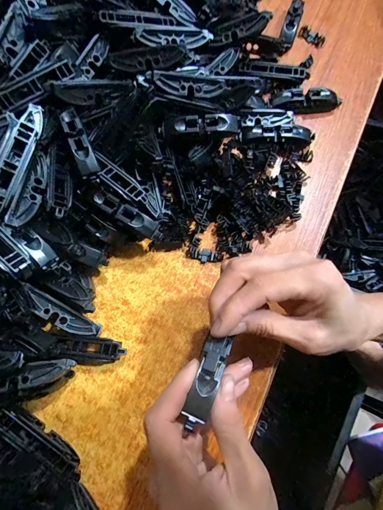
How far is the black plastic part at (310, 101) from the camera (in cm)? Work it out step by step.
Opposite edges: (271, 103), (342, 100)
Physical size ≈ 7.9 cm
Size in pixels = √((342 - 271)² + (103 - 100)²) = 71 px
Focal length ≈ 280 px
Distance = focal length · physical size / size in pixels = 280 · 7.9 / 71 = 31.2 cm
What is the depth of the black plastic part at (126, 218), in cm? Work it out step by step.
Opposite edges: (92, 195), (160, 234)
Physical size ≈ 7.0 cm
Size in pixels = √((160 - 92)² + (234 - 195)²) = 78 px
Distance = focal length · physical size / size in pixels = 280 · 7.0 / 78 = 25.1 cm
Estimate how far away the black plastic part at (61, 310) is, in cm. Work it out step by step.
Opposite edges: (22, 288), (100, 334)
Physical size ≈ 8.0 cm
Size in pixels = √((100 - 22)² + (334 - 288)²) = 91 px
Distance = focal length · physical size / size in pixels = 280 · 8.0 / 91 = 24.6 cm
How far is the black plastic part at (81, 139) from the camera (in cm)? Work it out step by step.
Opposite edges: (65, 110), (91, 174)
Physical size ≈ 5.9 cm
Size in pixels = √((91 - 65)² + (174 - 110)²) = 69 px
Distance = focal length · physical size / size in pixels = 280 · 5.9 / 69 = 23.9 cm
